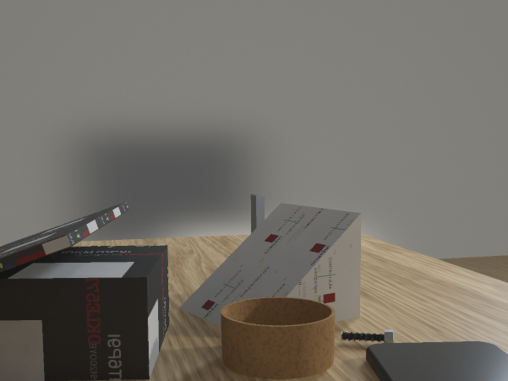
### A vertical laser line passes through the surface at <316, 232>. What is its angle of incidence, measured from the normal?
38°

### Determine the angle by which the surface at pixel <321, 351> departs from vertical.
1°

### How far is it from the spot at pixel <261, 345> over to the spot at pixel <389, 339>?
9.3 centimeters

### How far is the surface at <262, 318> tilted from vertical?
1°

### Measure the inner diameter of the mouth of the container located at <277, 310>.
6.1 centimeters

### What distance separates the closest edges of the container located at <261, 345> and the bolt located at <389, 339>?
1.6 centimeters

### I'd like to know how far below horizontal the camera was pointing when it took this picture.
4°

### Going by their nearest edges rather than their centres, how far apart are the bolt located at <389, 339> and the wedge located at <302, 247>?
3.7 centimeters

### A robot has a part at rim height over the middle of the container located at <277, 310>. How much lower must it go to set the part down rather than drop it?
2.2 centimeters

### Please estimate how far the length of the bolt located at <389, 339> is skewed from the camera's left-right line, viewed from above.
11°

